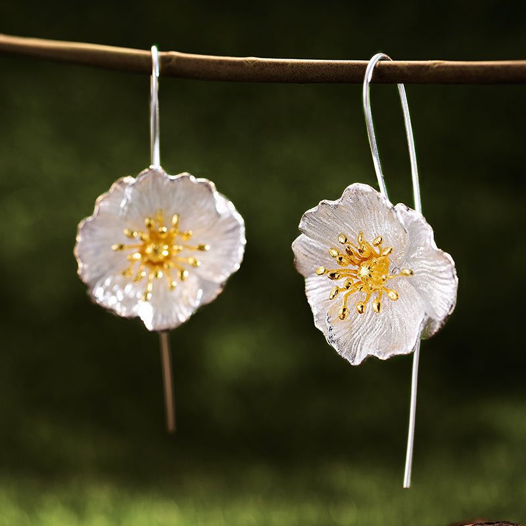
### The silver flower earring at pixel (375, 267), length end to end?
4.4 centimetres

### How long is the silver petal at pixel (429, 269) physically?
1.2 centimetres

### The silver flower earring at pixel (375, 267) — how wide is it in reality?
1.5 centimetres

